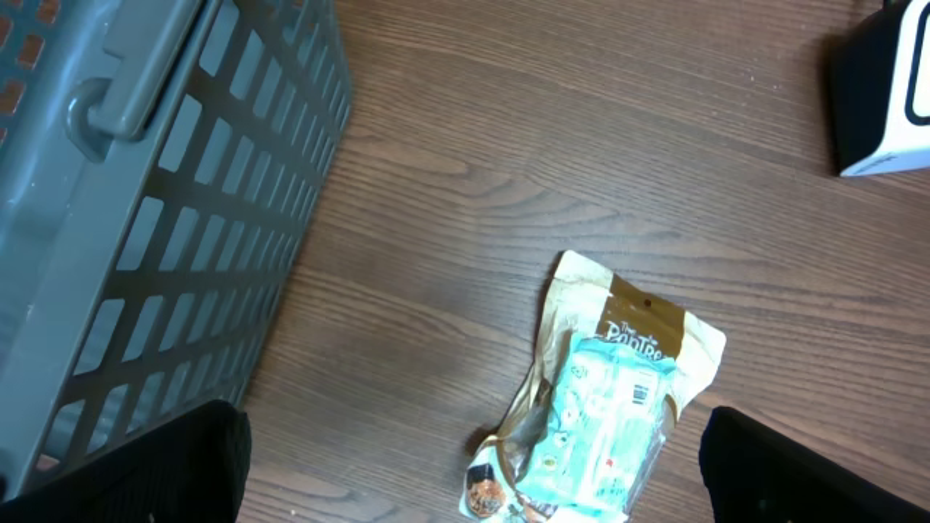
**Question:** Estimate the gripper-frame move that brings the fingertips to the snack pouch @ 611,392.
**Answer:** 10.3 centimeters to the right, 15.9 centimeters down and 19.0 centimeters forward

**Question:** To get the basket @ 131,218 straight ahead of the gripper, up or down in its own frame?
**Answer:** up

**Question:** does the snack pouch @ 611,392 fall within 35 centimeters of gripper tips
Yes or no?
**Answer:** yes

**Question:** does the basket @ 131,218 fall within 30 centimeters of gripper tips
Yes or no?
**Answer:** yes

